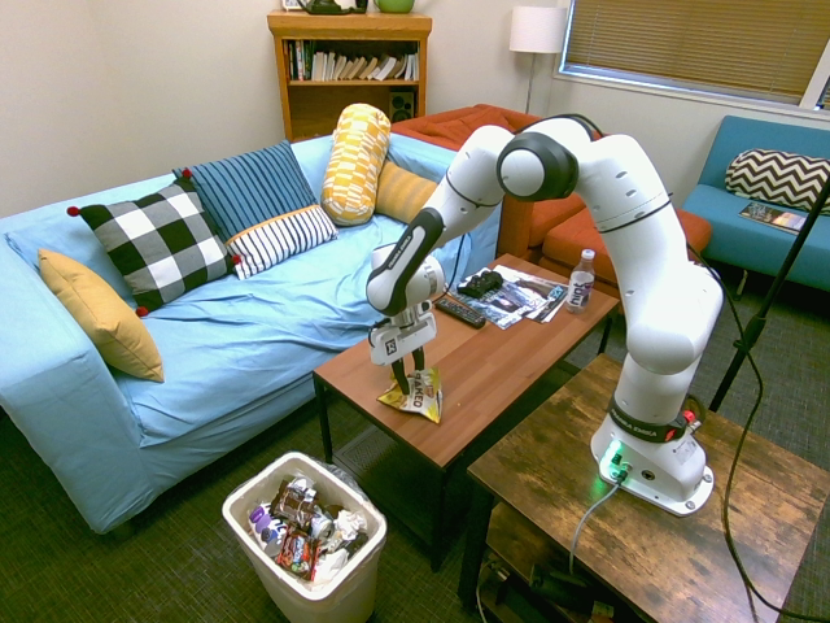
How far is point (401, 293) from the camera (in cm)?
100.1
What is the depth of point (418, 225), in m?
0.936
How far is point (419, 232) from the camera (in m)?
0.938
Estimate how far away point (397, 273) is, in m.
0.987
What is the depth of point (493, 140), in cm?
84.3
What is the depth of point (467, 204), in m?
0.904
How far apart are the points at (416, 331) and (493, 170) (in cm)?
47.0
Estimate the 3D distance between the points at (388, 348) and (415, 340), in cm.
9.1
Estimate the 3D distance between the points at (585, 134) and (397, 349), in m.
0.594
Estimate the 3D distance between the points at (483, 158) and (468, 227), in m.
0.135
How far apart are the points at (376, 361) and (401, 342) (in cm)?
7.6
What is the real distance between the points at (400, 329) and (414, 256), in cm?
26.0
